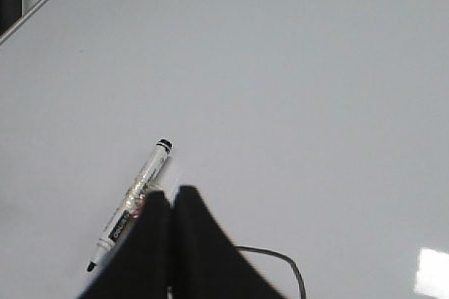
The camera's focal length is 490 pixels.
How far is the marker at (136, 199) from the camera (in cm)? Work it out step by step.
Physical size ≈ 12.6 cm
Opposite edges: (99, 262), (170, 144)
Size in the image = √((170 - 99)² + (262 - 144)²) = 138 px
Depth = focal length · physical size / size in the image = 490 · 12.6 / 138 = 44.7 cm
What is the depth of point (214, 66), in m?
0.554
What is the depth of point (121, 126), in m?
0.545
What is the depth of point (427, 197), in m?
0.366
